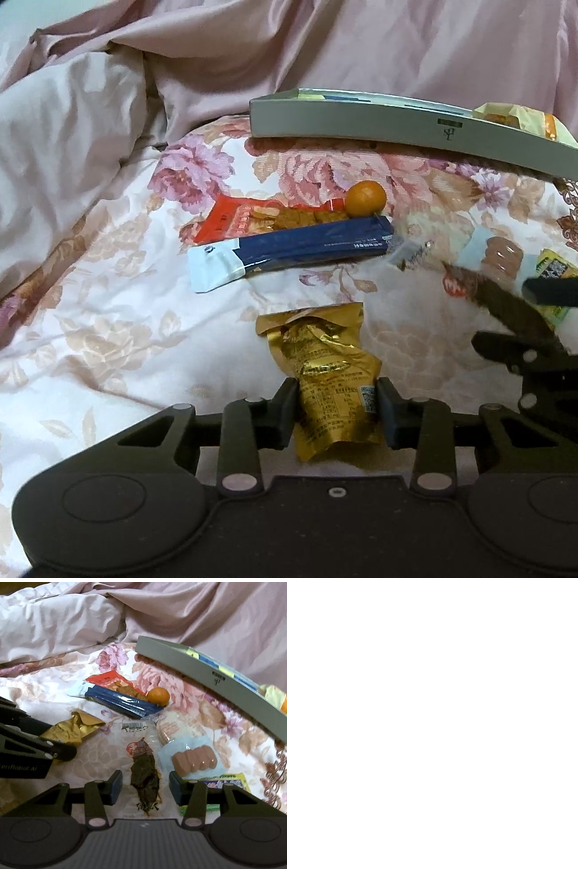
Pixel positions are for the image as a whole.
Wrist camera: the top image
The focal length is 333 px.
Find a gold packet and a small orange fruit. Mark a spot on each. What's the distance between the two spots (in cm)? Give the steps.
Gold packet: at (330, 379), depth ≈ 14.8 cm
Small orange fruit: at (367, 198), depth ≈ 27.1 cm
Offset across the image ≈ 12.7 cm
Depth offset = 27.1 - 14.8 = 12.3 cm
Straight-line distance = sqrt(offset across the image^2 + depth offset^2) = sqrt(12.7^2 + 12.3^2) = 17.7 cm
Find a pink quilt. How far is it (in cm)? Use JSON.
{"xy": [379, 44], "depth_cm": 46.9}
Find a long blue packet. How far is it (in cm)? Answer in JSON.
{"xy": [289, 256], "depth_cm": 23.8}
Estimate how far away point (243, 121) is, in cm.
35.1
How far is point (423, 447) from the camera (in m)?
0.07
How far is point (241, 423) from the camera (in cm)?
8.5
